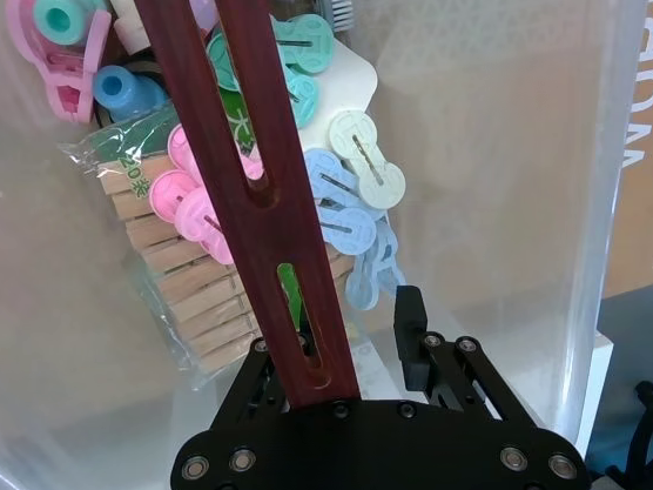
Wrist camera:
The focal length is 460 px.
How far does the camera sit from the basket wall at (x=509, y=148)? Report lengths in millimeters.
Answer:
~296 mm
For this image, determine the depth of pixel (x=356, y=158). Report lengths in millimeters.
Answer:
~236 mm
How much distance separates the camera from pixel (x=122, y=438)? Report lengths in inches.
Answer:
~12.9 in
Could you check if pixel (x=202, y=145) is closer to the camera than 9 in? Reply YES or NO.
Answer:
YES
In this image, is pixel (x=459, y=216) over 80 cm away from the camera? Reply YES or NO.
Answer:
NO
